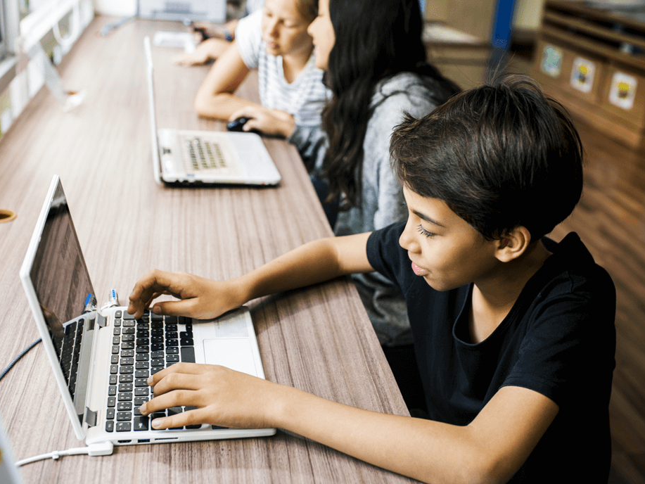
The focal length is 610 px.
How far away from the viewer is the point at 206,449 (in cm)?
67

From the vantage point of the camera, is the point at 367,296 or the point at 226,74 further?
the point at 226,74

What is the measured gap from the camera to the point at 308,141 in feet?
5.70

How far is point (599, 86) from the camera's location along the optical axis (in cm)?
452

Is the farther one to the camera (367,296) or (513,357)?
(367,296)

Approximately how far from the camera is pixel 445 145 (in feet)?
2.63

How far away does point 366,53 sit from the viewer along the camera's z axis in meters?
1.41

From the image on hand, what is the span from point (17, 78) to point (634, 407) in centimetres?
213

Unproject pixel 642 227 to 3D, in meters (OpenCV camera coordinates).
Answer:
(1.59, -0.07, 3.09)

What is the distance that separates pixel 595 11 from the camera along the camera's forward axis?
4.52 m

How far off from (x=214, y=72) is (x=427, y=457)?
1.54m

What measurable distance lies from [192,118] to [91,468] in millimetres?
1301

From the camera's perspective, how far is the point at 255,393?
2.32 ft

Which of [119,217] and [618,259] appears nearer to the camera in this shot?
[119,217]

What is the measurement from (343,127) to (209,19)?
2.02 metres

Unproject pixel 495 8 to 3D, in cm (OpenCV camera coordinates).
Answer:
(178, -240, 634)

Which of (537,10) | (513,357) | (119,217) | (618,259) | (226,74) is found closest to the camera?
(513,357)

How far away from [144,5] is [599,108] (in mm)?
3295

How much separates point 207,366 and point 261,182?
0.69 metres

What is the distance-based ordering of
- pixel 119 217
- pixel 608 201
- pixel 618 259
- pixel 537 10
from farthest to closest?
pixel 537 10 > pixel 608 201 > pixel 618 259 > pixel 119 217

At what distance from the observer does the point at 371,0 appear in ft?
4.50

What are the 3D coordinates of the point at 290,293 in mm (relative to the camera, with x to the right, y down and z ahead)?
(-52, 85, 1006)

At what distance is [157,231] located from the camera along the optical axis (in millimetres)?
1136
